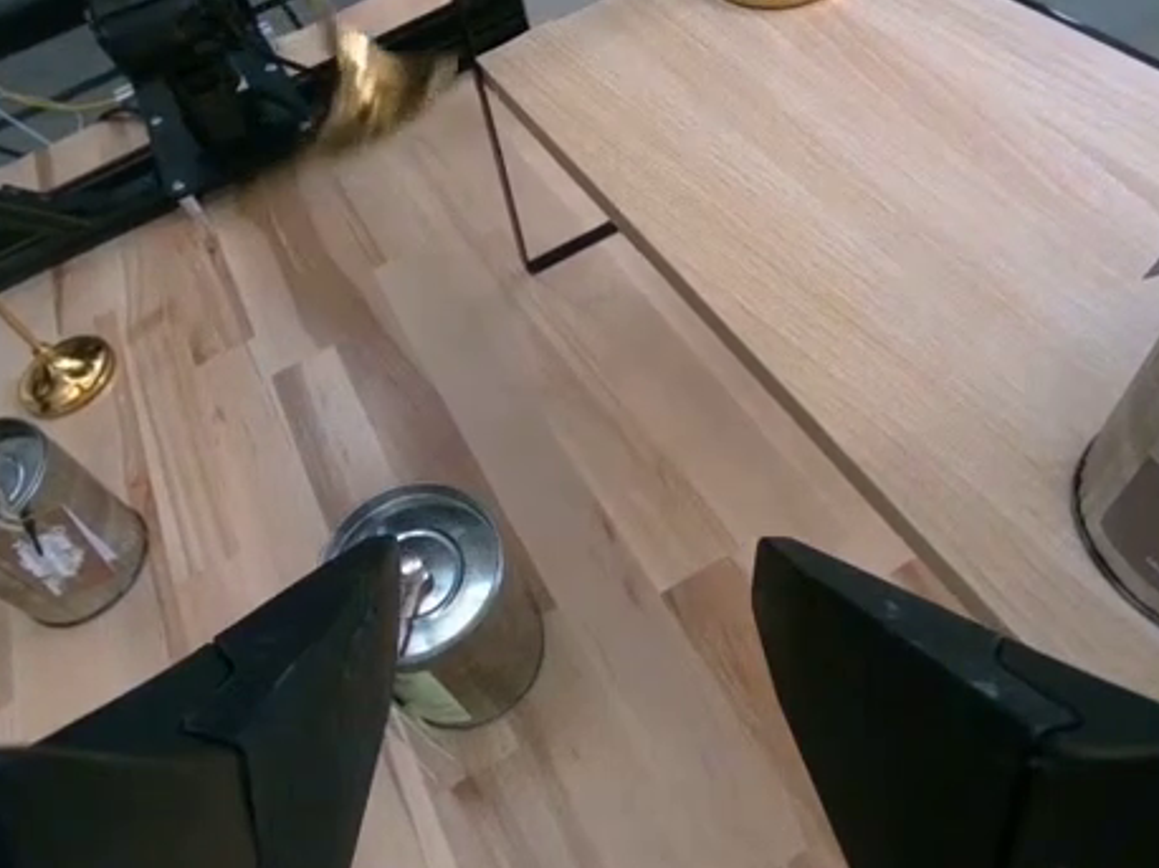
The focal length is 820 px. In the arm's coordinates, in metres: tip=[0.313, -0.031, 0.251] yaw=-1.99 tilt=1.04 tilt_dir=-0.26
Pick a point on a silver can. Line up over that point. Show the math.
Silver can: pixel (11, 514)
Where the gripper would land: below the image
Gap right in the image ~ -0.293 m
Gap up in the image ~ 0.147 m
Image right, in the arm's axes = (cos(yaw), sin(yaw)) = (cos(-1.99), sin(-1.99)) = (-0.407, -0.913)
Image up, in the arm's axes = (-sin(yaw), cos(yaw)) = (0.913, -0.407)
Move = gap right * image right + gap up * image up = -0.293 * (-0.407, -0.913) + 0.147 * (0.913, -0.407) = (0.253, 0.208) m
New position = tip + move = (0.313, -0.031) + (0.253, 0.208) = (0.566, 0.177) m
Distance to move = sqrt(0.253**2 + 0.208**2) = 0.328 m
Lined up before the move (within 0.02 m)? 0.328 >= 0.02, so no
